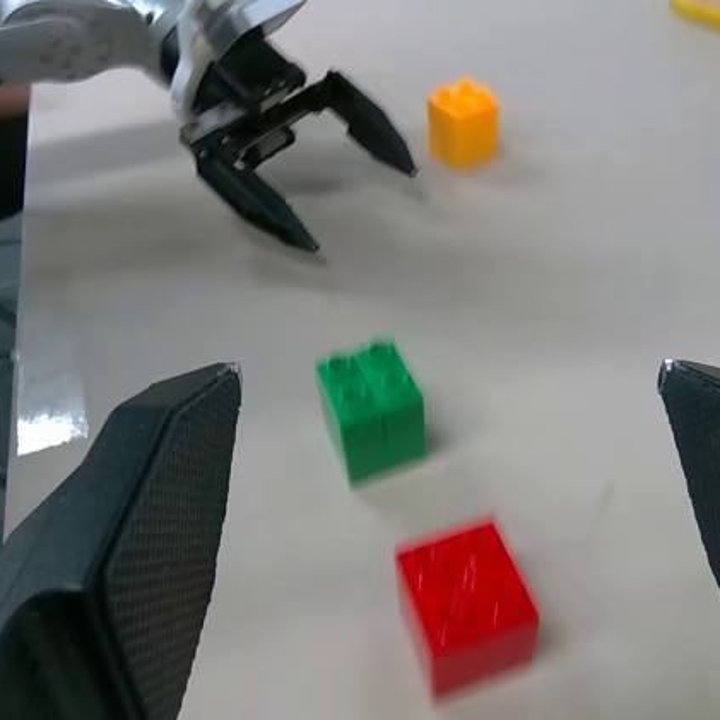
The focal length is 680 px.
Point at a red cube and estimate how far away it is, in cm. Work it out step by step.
Pixel: (467, 604)
Opposite edges: (444, 535), (494, 676)
Span in pixels = √((494 − 444)² + (676 − 535)²) = 150 px
Real span ≈ 4.1 cm
Depth = focal length × real span ÷ span in pixels = 680 × 4.1 ÷ 150 = 18.6 cm
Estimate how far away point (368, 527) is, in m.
0.231
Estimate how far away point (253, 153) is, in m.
0.361
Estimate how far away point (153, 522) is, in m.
0.067
